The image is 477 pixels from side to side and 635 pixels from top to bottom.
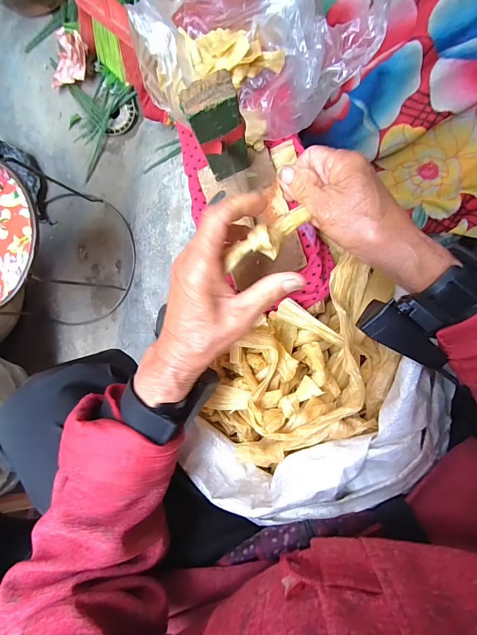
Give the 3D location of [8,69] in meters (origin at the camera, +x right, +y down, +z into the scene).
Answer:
(-0.604, -0.653, 0.871)

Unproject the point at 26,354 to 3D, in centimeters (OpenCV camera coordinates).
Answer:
(-55.6, 9.8, 86.9)

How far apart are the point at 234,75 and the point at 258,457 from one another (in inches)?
15.16

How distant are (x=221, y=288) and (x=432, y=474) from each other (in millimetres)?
287

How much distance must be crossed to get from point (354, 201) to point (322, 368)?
0.17 metres

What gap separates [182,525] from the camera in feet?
1.13

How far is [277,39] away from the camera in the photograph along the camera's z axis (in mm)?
333

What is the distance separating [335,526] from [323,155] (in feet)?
1.08

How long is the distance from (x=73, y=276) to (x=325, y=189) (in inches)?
31.13

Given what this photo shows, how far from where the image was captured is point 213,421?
395 millimetres

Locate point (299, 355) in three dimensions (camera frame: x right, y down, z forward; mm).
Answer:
(68, 43, 375)

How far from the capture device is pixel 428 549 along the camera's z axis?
234 millimetres

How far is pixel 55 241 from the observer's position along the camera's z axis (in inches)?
34.19

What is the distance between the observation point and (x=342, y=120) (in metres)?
0.46

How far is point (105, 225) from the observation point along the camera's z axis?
2.807ft

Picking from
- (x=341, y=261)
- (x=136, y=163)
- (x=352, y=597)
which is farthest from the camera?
(x=136, y=163)

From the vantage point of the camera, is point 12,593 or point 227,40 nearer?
point 12,593

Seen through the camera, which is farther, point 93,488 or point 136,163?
point 136,163

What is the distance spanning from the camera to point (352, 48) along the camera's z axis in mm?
354

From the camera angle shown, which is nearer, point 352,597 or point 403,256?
point 352,597

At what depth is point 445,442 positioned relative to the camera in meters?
0.33

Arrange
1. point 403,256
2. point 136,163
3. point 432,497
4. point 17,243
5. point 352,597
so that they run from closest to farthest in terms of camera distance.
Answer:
point 352,597
point 403,256
point 432,497
point 17,243
point 136,163

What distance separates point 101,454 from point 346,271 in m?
0.25
